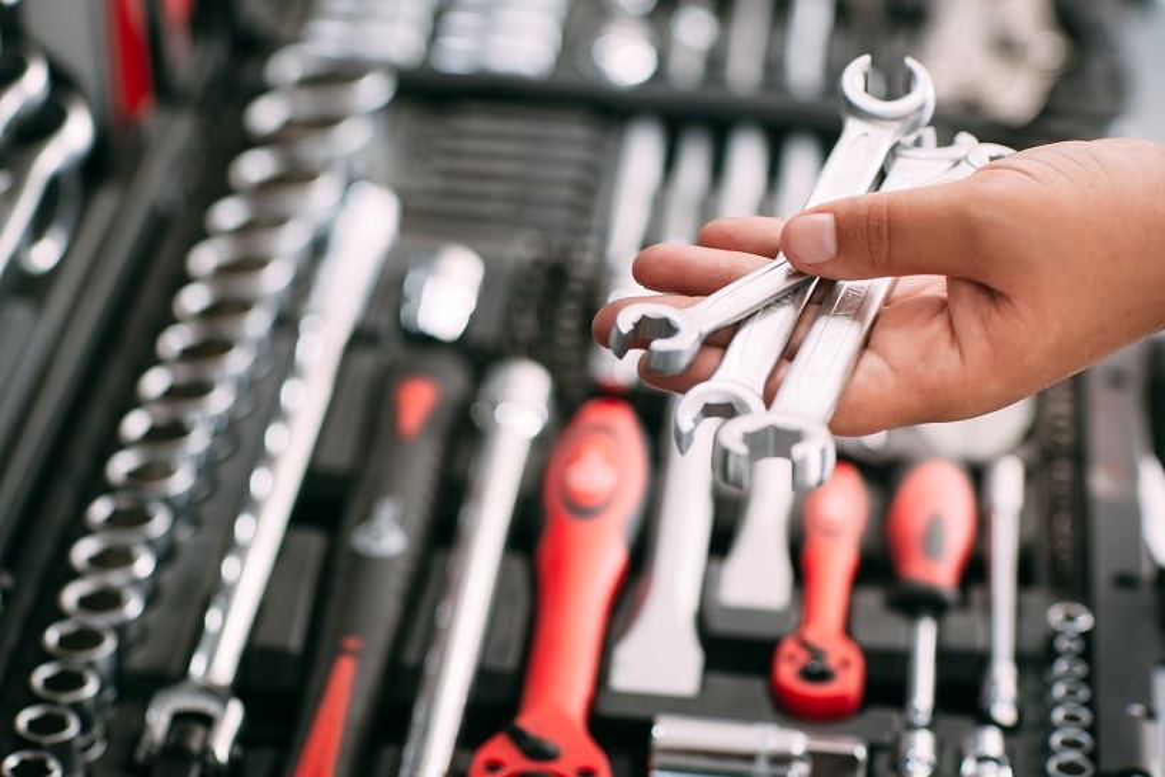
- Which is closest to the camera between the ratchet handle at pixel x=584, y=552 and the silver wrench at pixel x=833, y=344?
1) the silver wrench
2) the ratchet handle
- 1) the silver wrench
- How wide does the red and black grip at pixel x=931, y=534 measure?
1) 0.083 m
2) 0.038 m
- 2) 0.038 m
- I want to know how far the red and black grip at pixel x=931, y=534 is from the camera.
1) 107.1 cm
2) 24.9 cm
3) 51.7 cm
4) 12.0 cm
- 1) 107.1 cm
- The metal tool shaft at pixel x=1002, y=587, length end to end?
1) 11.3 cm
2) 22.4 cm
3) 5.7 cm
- 1) 11.3 cm
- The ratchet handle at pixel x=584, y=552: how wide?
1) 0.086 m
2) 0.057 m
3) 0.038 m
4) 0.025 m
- 3) 0.038 m
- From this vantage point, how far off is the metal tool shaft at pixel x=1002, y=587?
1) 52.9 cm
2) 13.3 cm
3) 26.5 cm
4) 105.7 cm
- 4) 105.7 cm
